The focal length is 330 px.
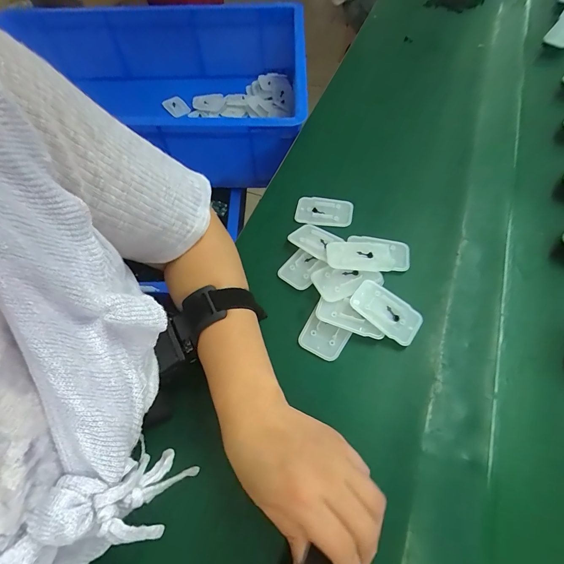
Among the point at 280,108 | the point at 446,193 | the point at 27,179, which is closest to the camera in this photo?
the point at 27,179

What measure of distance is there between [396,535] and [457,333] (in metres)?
0.18

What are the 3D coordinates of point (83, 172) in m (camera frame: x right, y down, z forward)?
(-0.116, -0.064, 0.193)

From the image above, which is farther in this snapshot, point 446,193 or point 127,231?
point 446,193

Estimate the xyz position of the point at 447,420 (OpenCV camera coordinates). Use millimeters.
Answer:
(140, 117, 280)

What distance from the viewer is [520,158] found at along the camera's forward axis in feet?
1.44

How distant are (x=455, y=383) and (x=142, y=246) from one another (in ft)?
0.96

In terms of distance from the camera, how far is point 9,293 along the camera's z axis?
0.13 metres

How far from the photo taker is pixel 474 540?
251mm

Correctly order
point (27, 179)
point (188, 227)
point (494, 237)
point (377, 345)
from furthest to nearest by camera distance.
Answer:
point (494, 237)
point (377, 345)
point (188, 227)
point (27, 179)

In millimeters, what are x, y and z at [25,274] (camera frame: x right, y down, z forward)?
(-110, -3, 142)

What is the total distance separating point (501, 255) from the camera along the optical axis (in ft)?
1.15

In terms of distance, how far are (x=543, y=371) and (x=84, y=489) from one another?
365 mm

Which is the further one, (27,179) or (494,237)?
(494,237)

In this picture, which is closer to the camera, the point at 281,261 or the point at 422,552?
the point at 422,552

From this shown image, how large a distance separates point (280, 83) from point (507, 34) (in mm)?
409

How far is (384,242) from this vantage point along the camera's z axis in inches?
14.78

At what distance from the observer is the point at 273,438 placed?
23.0cm

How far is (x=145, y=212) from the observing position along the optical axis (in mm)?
243

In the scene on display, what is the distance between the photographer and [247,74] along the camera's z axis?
0.74m

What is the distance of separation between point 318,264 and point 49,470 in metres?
0.28

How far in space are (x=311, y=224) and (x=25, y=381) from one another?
31.9cm

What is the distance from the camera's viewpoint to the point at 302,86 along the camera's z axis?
22.38 inches
